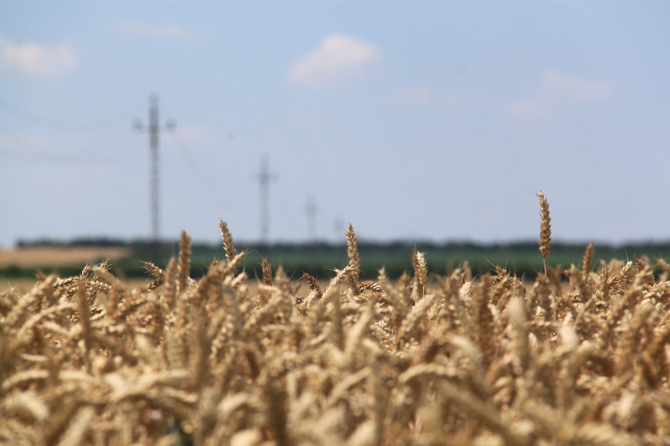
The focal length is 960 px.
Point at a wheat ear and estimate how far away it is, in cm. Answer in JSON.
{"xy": [545, 228], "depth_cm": 132.0}
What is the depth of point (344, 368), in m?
0.935
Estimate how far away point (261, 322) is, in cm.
109.0
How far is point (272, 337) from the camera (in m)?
1.107
